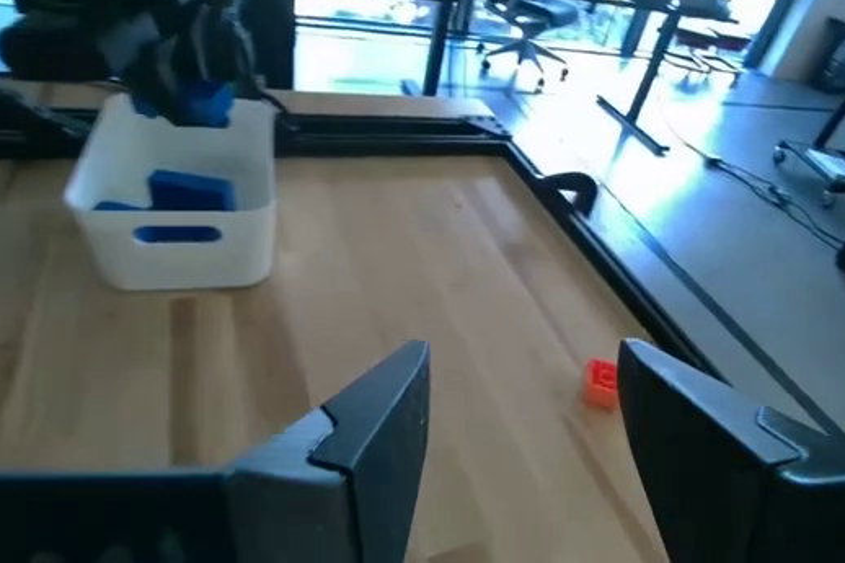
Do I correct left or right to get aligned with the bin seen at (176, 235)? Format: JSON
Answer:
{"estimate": "left"}
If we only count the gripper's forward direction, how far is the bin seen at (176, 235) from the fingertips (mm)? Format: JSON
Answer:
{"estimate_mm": 289}
